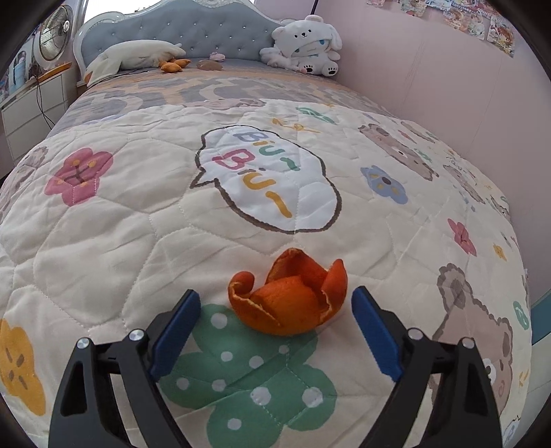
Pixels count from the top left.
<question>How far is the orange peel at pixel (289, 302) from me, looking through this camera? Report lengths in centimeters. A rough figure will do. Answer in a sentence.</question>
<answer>The z-distance from the camera to the orange peel at pixel (289, 302) is 10 cm.</answer>
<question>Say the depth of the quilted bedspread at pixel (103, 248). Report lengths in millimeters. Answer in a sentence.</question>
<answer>Relative to the camera, the quilted bedspread at pixel (103, 248) sits at a depth of 107 mm.</answer>
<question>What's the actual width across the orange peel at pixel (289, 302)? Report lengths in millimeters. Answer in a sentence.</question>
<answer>The width of the orange peel at pixel (289, 302) is 45 mm.</answer>
